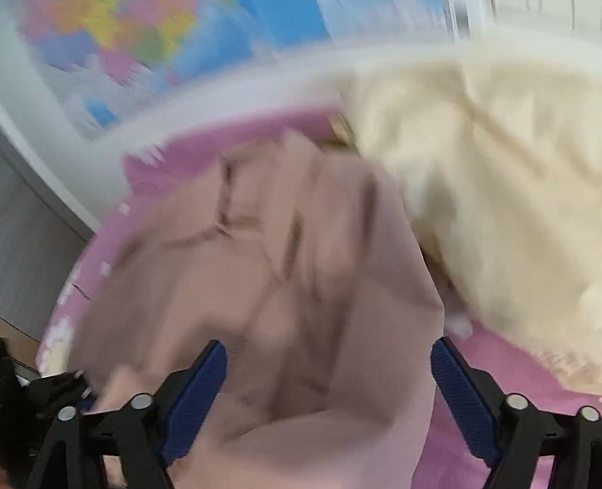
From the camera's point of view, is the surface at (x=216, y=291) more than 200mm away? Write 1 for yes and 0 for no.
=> 1
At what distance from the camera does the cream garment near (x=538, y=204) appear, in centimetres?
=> 14.0cm
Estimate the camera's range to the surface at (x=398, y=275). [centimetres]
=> 17.5cm
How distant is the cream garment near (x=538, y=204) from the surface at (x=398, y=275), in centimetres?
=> 10.8cm
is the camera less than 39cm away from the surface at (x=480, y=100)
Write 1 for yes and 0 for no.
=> 1
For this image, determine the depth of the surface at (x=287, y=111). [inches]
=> 14.8in
